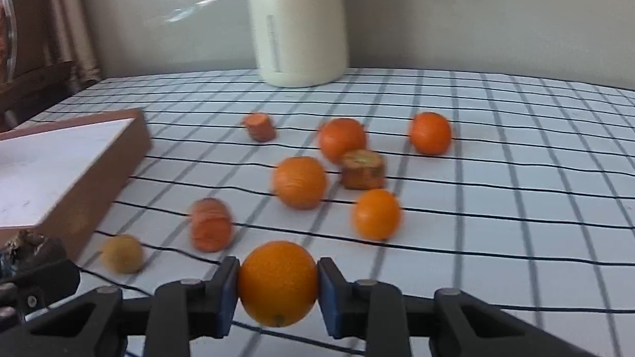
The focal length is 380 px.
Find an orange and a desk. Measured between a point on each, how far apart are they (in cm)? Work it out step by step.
Orange: pixel (278, 283), depth ~ 12.0 cm
Desk: pixel (517, 218), depth ~ 22.4 cm
Gap across the image ~ 16.3 cm
Depth gap = 22.4 - 12.0 = 10.4 cm
Distance = sqrt(gap across the image**2 + depth gap**2) = sqrt(16.3**2 + 10.4**2) = 19.3 cm
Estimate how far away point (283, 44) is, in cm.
48.5
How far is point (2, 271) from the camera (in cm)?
14.9
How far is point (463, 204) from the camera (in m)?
0.248
